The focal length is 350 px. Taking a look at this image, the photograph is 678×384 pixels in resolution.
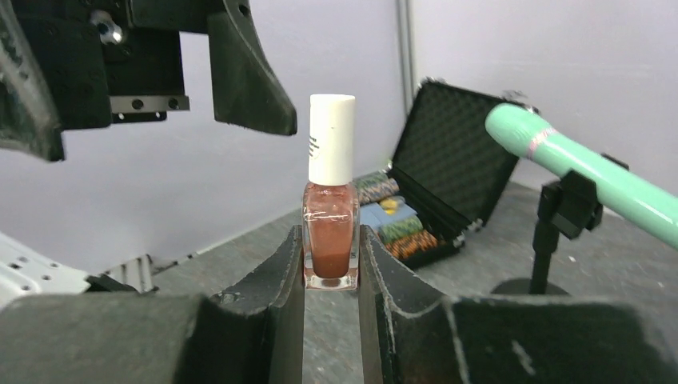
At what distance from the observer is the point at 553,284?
1.506 feet

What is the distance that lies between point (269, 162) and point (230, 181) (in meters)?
0.10

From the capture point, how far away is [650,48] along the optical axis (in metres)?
0.50

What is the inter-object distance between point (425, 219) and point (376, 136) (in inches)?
14.89

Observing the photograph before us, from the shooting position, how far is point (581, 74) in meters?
0.58

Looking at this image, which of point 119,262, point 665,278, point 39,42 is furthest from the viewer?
point 119,262

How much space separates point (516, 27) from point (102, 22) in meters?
0.69

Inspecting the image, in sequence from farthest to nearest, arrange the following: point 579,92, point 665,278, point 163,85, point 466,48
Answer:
point 466,48, point 579,92, point 665,278, point 163,85

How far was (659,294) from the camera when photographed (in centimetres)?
43.8

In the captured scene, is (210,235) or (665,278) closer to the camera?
(665,278)

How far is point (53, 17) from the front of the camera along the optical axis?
0.16 metres

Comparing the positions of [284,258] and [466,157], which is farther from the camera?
[466,157]

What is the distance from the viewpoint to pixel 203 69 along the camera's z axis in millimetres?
653

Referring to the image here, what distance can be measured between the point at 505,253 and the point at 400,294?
53.7 cm

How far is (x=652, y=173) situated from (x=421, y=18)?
1.817 feet

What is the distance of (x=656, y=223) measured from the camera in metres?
0.26

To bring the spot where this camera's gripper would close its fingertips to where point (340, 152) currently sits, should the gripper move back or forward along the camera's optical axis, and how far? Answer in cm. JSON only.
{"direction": "back", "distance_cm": 3.1}

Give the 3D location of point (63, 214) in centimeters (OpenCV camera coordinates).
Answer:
(-49.4, 3.8, 61.7)

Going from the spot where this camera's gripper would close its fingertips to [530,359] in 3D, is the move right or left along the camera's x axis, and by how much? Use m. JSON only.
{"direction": "right", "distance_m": 0.019}

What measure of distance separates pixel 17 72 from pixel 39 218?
2.156ft

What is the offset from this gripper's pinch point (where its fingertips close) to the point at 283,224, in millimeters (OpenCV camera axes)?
(-113, 50, 586)

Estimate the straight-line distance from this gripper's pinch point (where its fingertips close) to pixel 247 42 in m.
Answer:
0.11

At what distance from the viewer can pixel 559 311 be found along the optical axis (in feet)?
0.11

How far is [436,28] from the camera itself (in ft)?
2.59

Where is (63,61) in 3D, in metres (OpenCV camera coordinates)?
(-0.127, -0.061, 0.158)

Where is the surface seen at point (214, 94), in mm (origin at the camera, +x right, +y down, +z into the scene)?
(-72, -58, 204)
